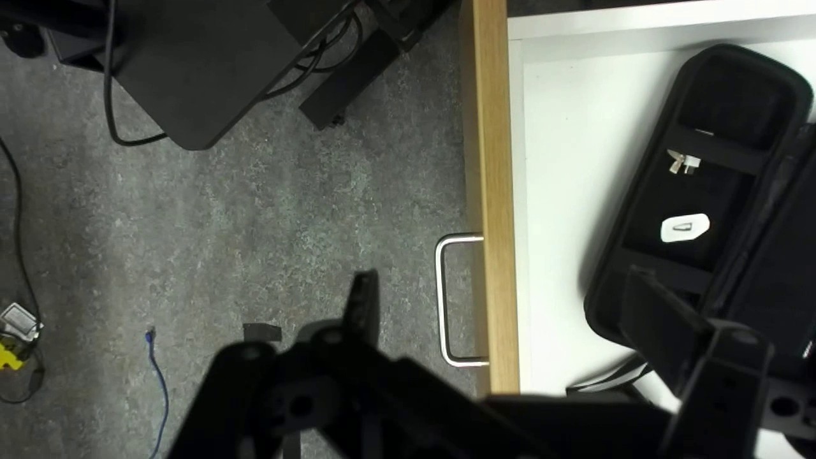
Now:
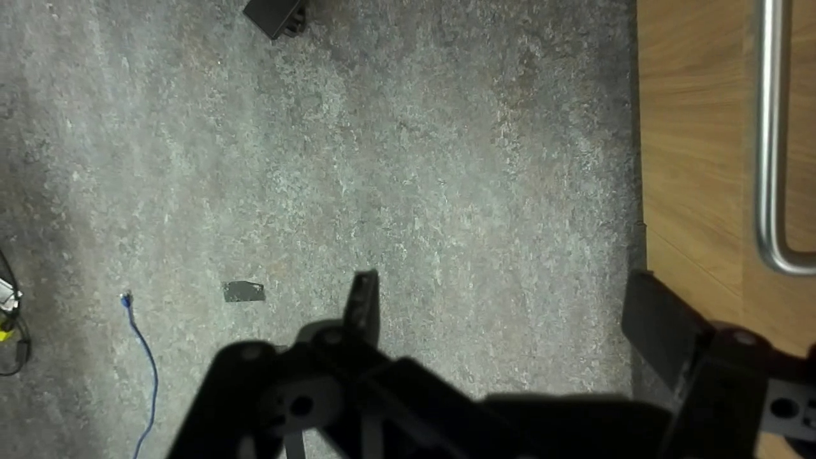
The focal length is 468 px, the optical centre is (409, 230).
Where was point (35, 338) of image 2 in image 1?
[49, 368]
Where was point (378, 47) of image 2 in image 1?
[402, 141]
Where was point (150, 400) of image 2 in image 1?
[158, 430]
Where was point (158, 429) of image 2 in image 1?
[160, 455]
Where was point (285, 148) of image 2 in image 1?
[315, 213]
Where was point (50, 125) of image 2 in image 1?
[101, 177]
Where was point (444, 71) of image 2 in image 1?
[452, 164]
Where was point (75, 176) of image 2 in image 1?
[118, 222]
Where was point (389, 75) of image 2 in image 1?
[408, 163]
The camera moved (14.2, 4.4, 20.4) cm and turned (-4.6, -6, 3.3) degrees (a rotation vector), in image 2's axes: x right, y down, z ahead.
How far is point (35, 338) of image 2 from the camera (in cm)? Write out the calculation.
Match in image 1: (49, 368)
Lens distortion: small
Corrected for the turn = (49, 368) rotated by (4.6, 6, -3.3) degrees = (134, 337)
Disparity in x = 134 − 35 = 99 px
Pixels from centre = 134 − 409 = -275 px
Depth = (focal length × move right − pixels from centre × move ahead) / disparity = (468 × 14.2 − (-275) × 20.4) / 99 = (6645.6 − (-5610)) / 99 = 12255.6 / 99 = 123.8 cm
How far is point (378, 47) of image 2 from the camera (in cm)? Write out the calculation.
Match in image 1: (402, 141)
Lens distortion: small
Corrected for the turn = (402, 141) rotated by (4.6, 6, -3.3) degrees = (445, 100)
Disparity in x = 445 − 378 = 67 px
Pixels from centre = 445 − 409 = 36 px
Depth = (focal length × move right − pixels from centre × move ahead) / disparity = (468 × 14.2 − 36 × 20.4) / 67 = (6645.6 − 734.4) / 67 = 5911.2 / 67 = 88.2 cm
